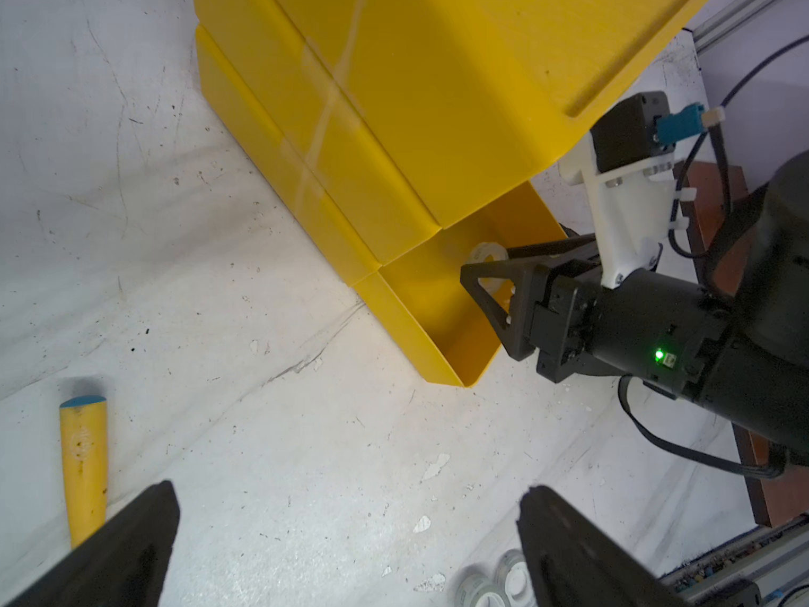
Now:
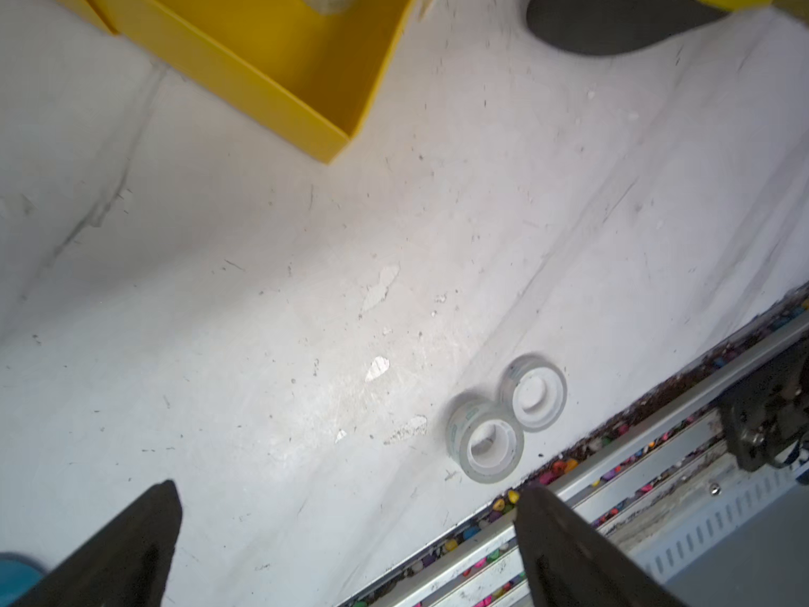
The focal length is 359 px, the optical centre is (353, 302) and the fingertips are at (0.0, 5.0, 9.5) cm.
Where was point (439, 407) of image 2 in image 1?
[455, 571]
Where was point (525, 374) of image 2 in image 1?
[515, 564]
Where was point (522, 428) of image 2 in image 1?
out of view
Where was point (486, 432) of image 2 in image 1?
[483, 606]
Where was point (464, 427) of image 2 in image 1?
[472, 593]
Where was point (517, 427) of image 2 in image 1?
[508, 606]
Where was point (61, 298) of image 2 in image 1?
[259, 408]
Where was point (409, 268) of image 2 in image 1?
[455, 459]
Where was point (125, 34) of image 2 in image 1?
[350, 285]
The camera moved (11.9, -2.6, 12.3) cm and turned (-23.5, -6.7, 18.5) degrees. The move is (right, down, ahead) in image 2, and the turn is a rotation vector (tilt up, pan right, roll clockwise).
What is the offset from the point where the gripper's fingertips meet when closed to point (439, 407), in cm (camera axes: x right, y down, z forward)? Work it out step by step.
Same point in image 1: (455, 571)
Lens distortion: small
Corrected for the turn = (455, 571) rotated by (23.5, 6.7, -18.5) degrees = (530, 352)
Shift in x = 530 - 439 = 91 px
Pixels from centre = 530 - 353 = 177 px
Depth = (focal length * move right - pixels from centre * move ahead) / shift = (359 * 11.9 - 177 * 12.3) / 91 = (4272.1 - 2177.1) / 91 = 2095 / 91 = 23.0 cm
Right of the camera: about 5.5 cm
Down from the camera: about 6.3 cm
Offset = (right, down, depth) - fingertips = (5.5, 6.3, 23.0) - (0.0, 5.0, 9.5) = (5.5, 1.3, 13.5) cm
Between the fingers? no
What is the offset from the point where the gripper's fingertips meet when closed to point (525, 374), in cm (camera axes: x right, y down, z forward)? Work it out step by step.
Same point in image 1: (515, 564)
Lens distortion: small
Corrected for the turn = (515, 564) rotated by (23.5, 6.7, -18.5) degrees = (585, 333)
Shift in x = 585 - 525 = 60 px
Pixels from centre = 585 - 353 = 232 px
Depth = (focal length * move right - pixels from centre * move ahead) / shift = (359 * 11.9 - 232 * 12.3) / 60 = (4272.1 - 2853.6) / 60 = 1418.5 / 60 = 23.6 cm
Right of the camera: about 11.4 cm
Down from the camera: about 4.5 cm
Offset = (right, down, depth) - fingertips = (11.4, 4.5, 23.6) - (0.0, 5.0, 9.5) = (11.4, -0.5, 14.1) cm
Between the fingers? no
